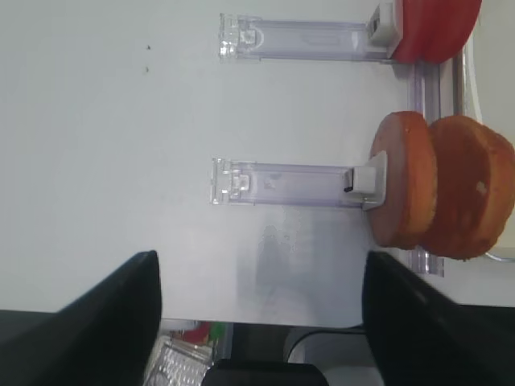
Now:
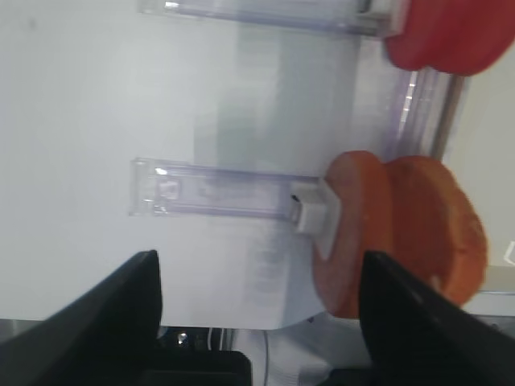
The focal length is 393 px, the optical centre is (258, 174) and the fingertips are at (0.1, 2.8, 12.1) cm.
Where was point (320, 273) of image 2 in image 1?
[377, 218]
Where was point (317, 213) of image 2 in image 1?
[368, 175]
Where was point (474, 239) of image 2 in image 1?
[501, 143]
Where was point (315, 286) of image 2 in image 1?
[372, 233]
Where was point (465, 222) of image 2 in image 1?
[490, 134]
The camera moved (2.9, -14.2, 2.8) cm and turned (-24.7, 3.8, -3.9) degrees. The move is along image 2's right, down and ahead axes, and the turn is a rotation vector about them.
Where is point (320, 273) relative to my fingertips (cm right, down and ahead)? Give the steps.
In image 1: (377, 218)
Lens distortion: small
With the camera's turn undone = (377, 218) rotated by (24.7, -3.8, 3.9) degrees = (356, 52)
Parallax in y = 52 - 273 = -221 px
Pixels from centre = 52 - 174 = -122 px
Depth = (focal length × move down - pixels from centre × move ahead) / parallax = (393 × (-14.2) - (-122) × 2.8) / (-221) = (-5580.6 - (-341.6)) / (-221) = -5239 / (-221) = 23.7 cm
Right of the camera = (x - centre x) × depth / focal length = (320 - 258) × 23.7 / 393 = 3.7 cm
Down from the camera = (y - centre y) × depth / focal length = (273 - 174) × 23.7 / 393 = 6.0 cm
From the fingertips = (right, down, depth) - fingertips = (3.7, 6.0, 23.7) - (0.1, 2.8, 12.1) = (3.6, 3.2, 11.6) cm
Between the fingers? no
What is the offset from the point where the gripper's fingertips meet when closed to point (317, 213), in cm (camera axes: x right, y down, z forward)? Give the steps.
In image 1: (368, 175)
Lens distortion: small
With the camera's turn undone = (368, 175) rotated by (24.7, -3.8, 3.9) degrees = (355, 4)
Parallax in y = 4 - 213 = -209 px
Pixels from centre = 4 - 174 = -170 px
Depth = (focal length × move down - pixels from centre × move ahead) / parallax = (393 × (-14.2) - (-170) × 2.8) / (-209) = (-5580.6 - (-476)) / (-209) = -5104.6 / (-209) = 24.4 cm
Right of the camera = (x - centre x) × depth / focal length = (317 - 258) × 24.4 / 393 = 3.7 cm
Down from the camera = (y - centre y) × depth / focal length = (213 - 174) × 24.4 / 393 = 2.4 cm
From the fingertips = (right, down, depth) - fingertips = (3.7, 2.4, 24.4) - (0.1, 2.8, 12.1) = (3.6, -0.4, 12.3) cm
Between the fingers? no
